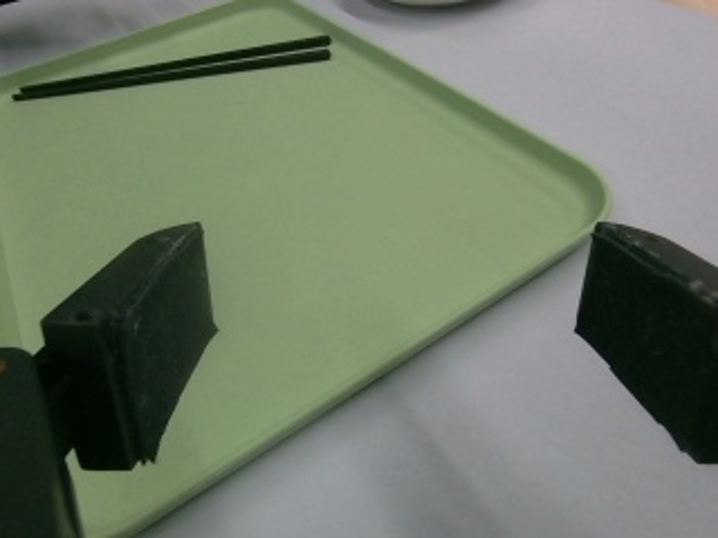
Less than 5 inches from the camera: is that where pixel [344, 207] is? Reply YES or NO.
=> NO
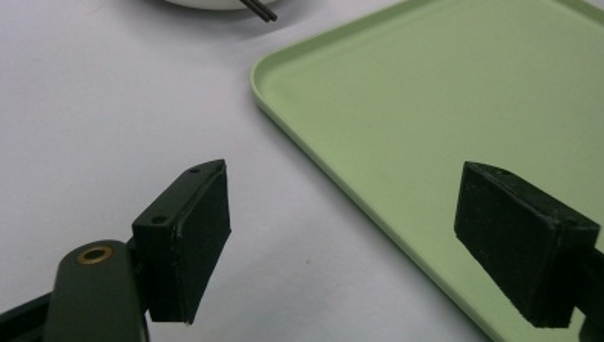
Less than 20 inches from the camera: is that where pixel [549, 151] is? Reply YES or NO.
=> YES
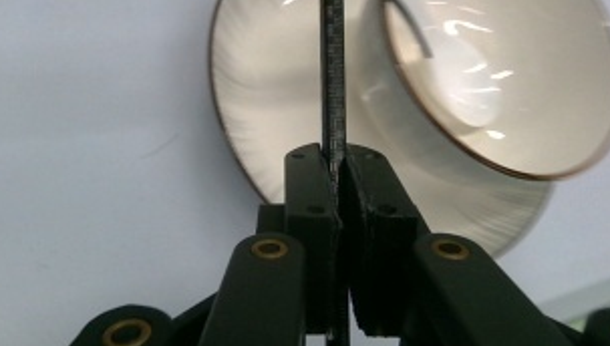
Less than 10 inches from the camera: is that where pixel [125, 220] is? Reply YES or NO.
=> YES
